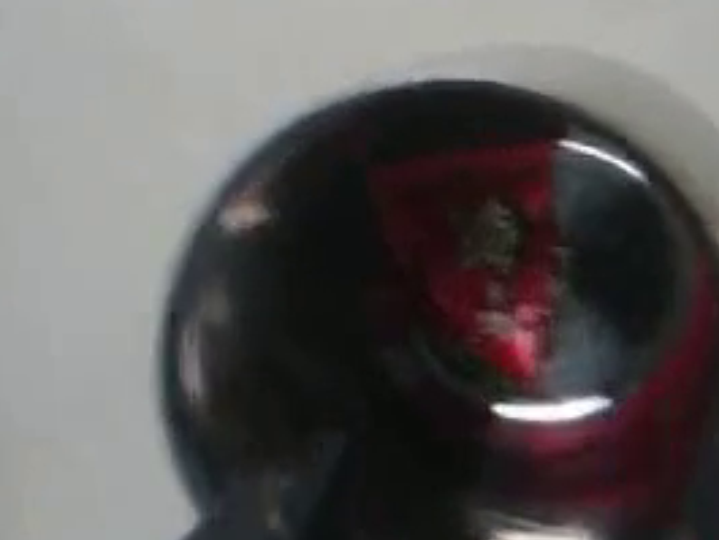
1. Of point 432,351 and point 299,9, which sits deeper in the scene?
I'd go with point 299,9.
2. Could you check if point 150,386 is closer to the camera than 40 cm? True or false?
true
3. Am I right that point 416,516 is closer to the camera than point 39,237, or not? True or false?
true
